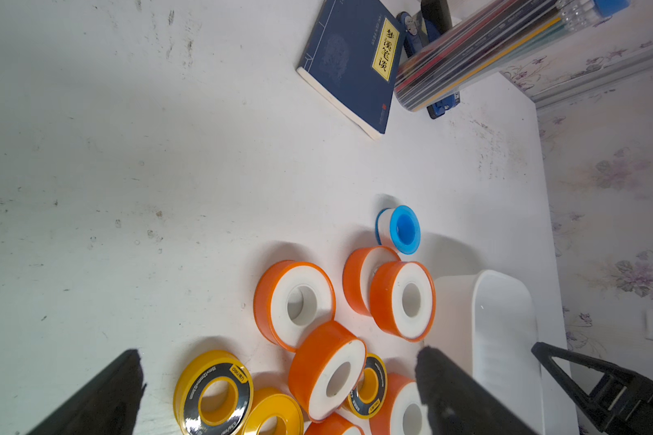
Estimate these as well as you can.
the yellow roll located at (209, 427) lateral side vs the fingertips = left
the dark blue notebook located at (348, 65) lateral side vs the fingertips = right
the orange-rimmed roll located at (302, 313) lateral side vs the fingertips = right
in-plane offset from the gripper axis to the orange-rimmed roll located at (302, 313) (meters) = right: 0.013; down: 0.109
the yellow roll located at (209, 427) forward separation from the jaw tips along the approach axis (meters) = 0.043
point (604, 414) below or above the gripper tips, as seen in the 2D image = below
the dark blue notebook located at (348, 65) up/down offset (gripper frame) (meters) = up: 0.082
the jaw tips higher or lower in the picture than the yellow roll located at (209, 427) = higher
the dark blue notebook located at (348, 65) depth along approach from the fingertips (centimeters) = 30.4
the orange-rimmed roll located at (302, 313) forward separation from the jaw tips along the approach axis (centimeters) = 12.3
